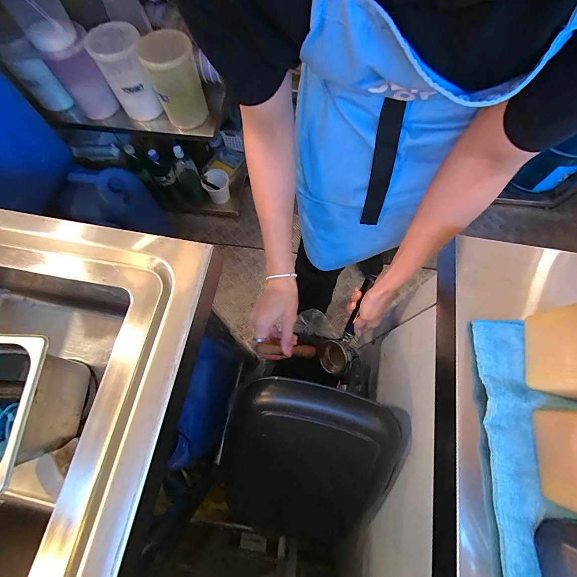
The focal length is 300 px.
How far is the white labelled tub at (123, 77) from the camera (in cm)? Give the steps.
Opposite edges: (100, 24), (158, 117)
Physical size ≈ 30.5 cm
Size in the image = √((158 - 100)² + (117 - 24)²) = 110 px
Distance from the camera = focal length × physical size / size in the image = 300 × 30.5 / 110 = 83.2 cm
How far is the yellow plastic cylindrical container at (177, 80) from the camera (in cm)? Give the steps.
Opposite edges: (153, 31), (201, 126)
Physical size ≈ 28.7 cm
Size in the image = √((201 - 153)² + (126 - 31)²) = 106 px
Distance from the camera = focal length × physical size / size in the image = 300 × 28.7 / 106 = 81.2 cm
